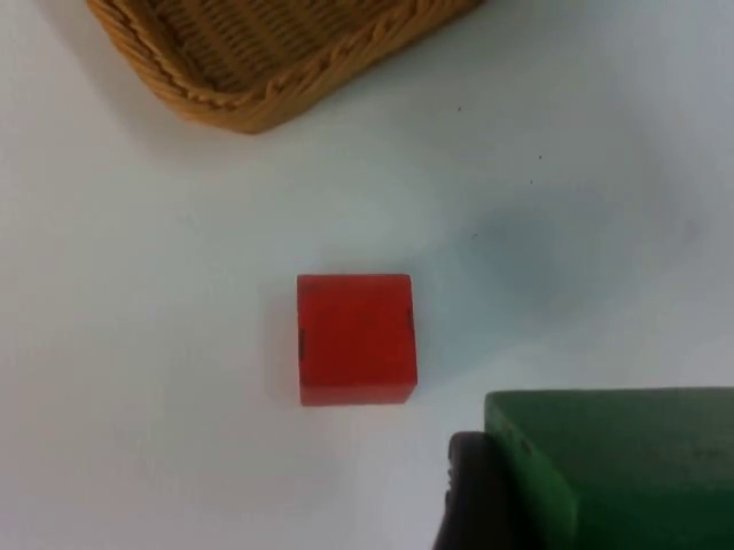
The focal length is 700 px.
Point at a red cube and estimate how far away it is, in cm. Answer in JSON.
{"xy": [356, 317], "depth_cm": 29.4}
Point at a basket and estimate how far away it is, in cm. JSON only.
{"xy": [241, 65], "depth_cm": 37.0}
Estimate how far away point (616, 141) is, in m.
0.390
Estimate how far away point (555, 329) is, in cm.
35.2
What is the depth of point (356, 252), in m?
0.357
